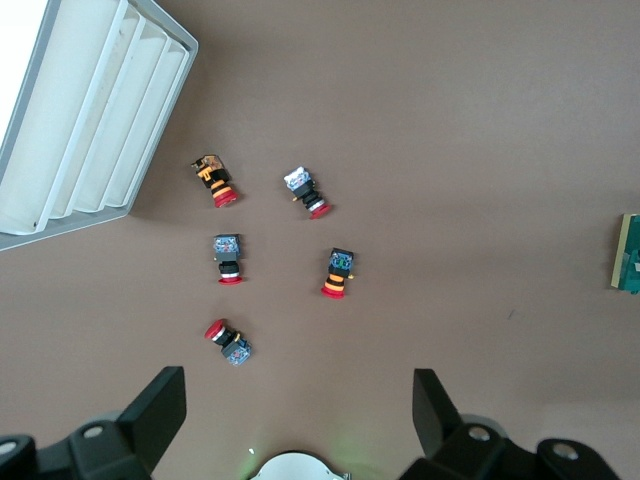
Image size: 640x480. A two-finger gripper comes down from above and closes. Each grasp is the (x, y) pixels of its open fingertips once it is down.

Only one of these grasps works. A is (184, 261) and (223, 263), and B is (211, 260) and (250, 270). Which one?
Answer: B

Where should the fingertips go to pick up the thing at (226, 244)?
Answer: [[213, 257], [247, 257]]

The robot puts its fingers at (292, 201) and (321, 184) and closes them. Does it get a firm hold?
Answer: Yes

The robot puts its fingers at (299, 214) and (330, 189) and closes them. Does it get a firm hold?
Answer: Yes

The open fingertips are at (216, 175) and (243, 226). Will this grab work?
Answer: No

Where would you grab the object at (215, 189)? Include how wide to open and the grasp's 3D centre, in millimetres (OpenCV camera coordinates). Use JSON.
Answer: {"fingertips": [[203, 186], [233, 171]], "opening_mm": 53, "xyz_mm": [-160, -100, 593]}

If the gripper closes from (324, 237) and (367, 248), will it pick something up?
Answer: No

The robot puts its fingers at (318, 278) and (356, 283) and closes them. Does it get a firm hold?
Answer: Yes

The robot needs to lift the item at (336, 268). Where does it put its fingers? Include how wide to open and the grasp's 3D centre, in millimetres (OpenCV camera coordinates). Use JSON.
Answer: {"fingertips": [[321, 267], [359, 276]], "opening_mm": 62, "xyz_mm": [28, 45, 626]}

